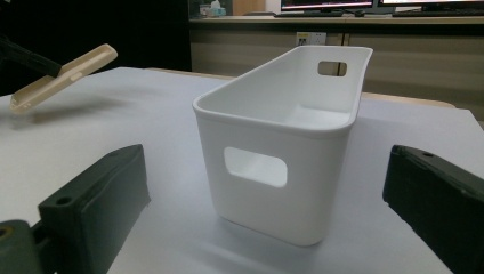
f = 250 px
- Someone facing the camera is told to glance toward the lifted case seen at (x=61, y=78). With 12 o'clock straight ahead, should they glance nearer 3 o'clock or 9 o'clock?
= 3 o'clock
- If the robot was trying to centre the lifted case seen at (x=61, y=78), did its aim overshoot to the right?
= yes
